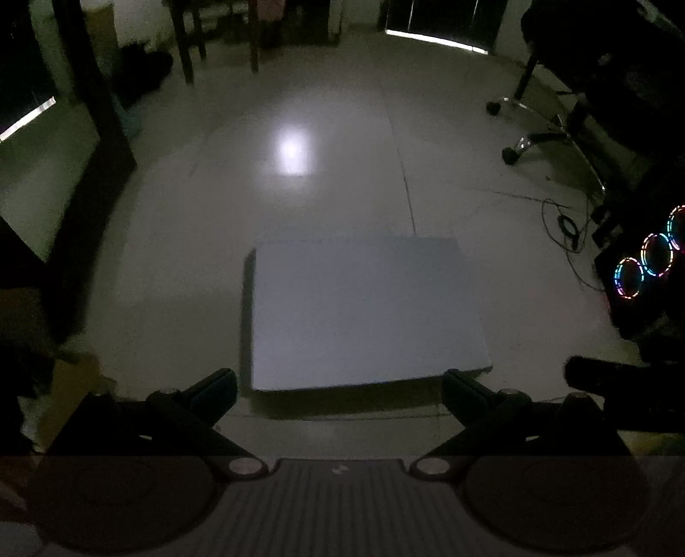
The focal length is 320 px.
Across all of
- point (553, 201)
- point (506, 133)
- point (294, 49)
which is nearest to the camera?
point (553, 201)

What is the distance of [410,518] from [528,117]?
1.65 meters

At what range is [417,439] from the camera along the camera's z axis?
19.83 inches

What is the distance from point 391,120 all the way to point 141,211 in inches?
33.18

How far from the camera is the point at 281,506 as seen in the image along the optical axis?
47mm

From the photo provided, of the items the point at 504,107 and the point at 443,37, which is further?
the point at 443,37

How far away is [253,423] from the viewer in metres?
0.50

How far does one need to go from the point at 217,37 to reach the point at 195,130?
1.35 m

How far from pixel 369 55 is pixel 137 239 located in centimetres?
144.2

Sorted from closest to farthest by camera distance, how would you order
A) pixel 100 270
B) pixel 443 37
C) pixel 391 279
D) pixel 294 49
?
1. pixel 391 279
2. pixel 100 270
3. pixel 294 49
4. pixel 443 37

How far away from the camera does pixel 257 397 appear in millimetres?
525

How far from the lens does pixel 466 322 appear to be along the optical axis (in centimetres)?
47.4

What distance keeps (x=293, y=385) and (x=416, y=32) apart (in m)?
2.34

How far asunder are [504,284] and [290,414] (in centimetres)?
54.2

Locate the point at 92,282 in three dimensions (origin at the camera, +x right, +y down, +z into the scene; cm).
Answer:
(-60.4, -2.7, 60.4)

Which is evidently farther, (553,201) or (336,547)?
(553,201)

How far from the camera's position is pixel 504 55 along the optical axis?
156.6 cm

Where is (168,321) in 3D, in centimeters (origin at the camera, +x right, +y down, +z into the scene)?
(-34.5, 5.6, 57.6)

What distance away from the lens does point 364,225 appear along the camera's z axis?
2.339 feet

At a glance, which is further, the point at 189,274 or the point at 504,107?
the point at 504,107

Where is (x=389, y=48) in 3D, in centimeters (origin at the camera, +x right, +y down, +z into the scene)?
(28.8, -140.3, 140.4)

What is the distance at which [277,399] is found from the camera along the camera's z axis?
0.53 metres

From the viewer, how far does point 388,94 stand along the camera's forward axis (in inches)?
42.09
